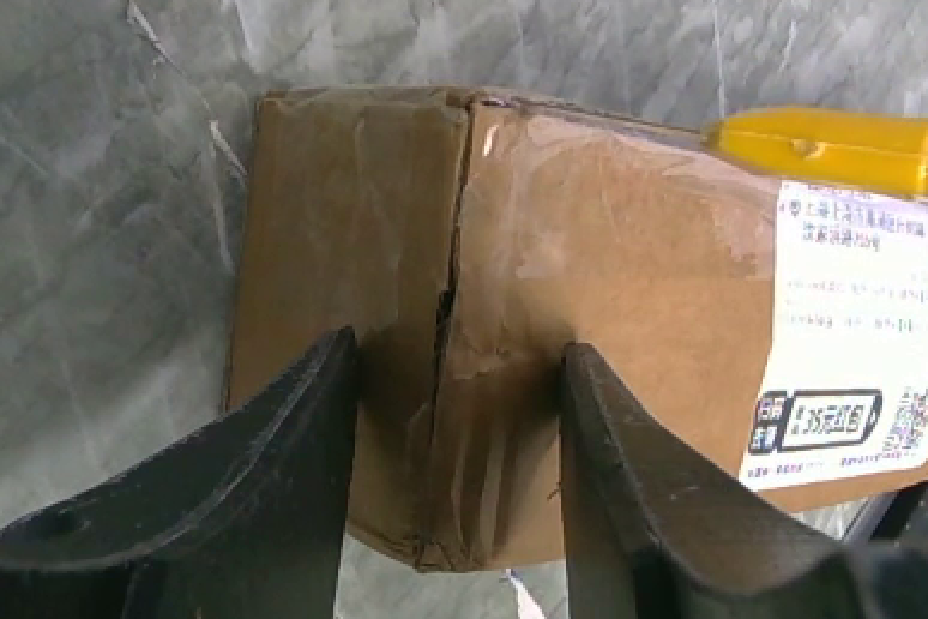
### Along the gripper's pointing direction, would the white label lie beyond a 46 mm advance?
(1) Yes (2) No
(2) No

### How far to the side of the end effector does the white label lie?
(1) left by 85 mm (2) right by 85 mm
(2) right by 85 mm

